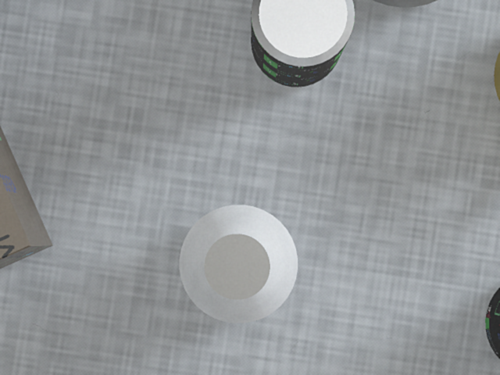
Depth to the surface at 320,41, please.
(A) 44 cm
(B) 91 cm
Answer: (B) 91 cm
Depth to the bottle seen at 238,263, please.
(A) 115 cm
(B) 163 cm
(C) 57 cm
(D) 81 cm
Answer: (D) 81 cm
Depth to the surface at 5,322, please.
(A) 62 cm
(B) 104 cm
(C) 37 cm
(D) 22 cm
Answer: (B) 104 cm
